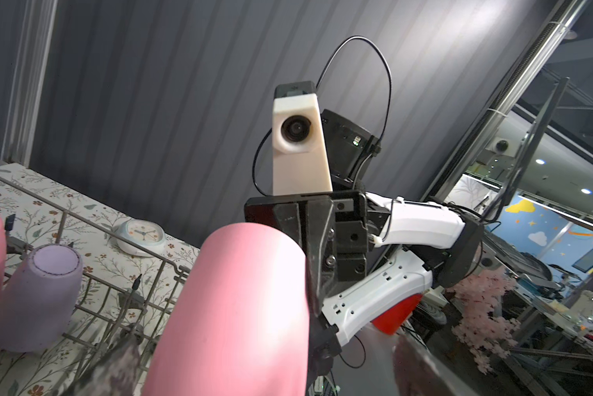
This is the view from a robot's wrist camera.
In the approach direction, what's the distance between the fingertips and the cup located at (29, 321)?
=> Something like 0.149 meters.
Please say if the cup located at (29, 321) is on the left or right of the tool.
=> Left, as far as I can tell.
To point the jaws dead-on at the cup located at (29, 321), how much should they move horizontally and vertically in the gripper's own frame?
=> It's 0.263 meters to the left and 0.158 meters down.
